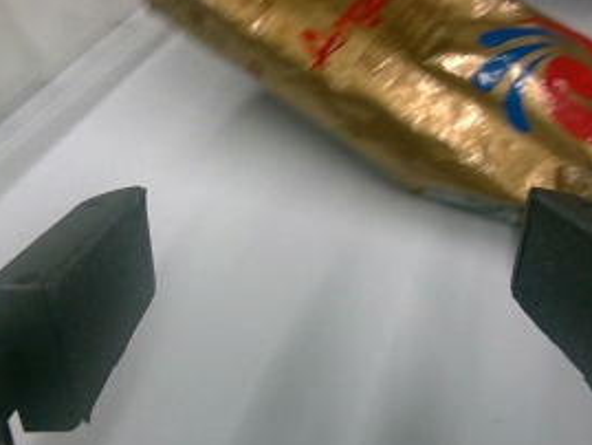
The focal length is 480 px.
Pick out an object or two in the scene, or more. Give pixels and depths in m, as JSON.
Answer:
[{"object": "gold snack packet", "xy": [410, 87], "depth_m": 0.154}]

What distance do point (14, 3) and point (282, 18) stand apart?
0.11 m

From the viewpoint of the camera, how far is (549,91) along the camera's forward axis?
0.485 ft

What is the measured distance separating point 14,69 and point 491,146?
0.605ft

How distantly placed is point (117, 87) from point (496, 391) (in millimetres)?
189

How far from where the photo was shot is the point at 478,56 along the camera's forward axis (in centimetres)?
15.5

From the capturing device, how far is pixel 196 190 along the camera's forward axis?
0.17 m

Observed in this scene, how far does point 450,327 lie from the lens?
0.449ft

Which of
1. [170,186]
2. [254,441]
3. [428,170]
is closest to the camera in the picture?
[254,441]

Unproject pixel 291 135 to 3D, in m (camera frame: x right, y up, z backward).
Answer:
(-0.002, 0.034, -0.187)

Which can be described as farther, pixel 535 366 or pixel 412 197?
pixel 412 197

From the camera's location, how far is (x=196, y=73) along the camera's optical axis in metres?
0.21

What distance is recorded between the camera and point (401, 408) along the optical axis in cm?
12.4

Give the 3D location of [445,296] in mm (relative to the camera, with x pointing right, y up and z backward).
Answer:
(45, -22, -143)

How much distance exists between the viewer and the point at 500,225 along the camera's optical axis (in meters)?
0.16

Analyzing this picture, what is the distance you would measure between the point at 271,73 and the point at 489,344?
10.9cm

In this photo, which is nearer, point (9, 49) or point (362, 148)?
point (362, 148)

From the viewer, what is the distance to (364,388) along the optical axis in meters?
0.13
